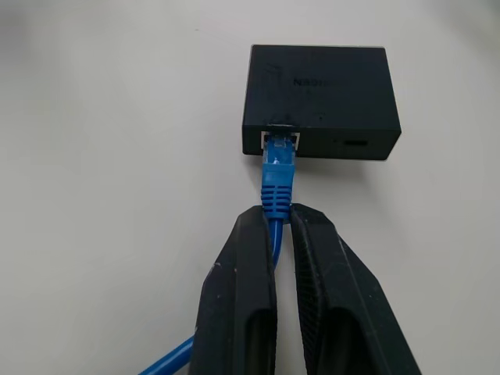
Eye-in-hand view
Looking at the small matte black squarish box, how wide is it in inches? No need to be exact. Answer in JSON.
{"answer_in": 2}
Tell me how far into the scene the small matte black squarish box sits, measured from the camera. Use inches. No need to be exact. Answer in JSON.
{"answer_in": 4}
